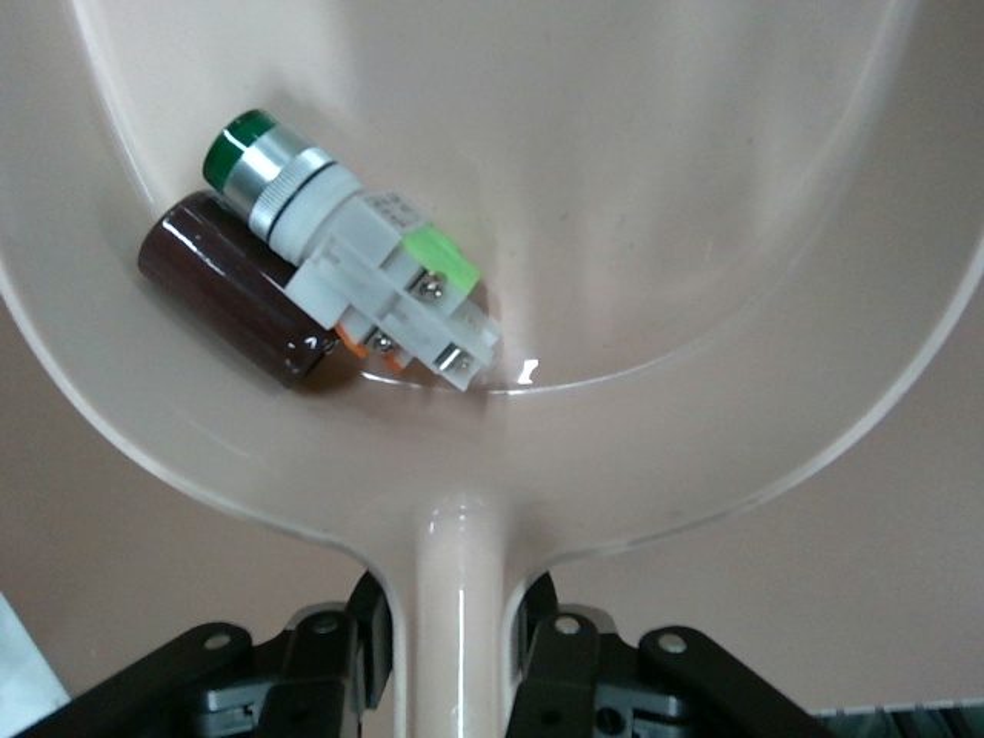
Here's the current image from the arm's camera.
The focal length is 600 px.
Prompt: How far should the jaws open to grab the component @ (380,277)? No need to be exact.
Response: 4 cm

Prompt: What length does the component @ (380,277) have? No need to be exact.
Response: 8 cm

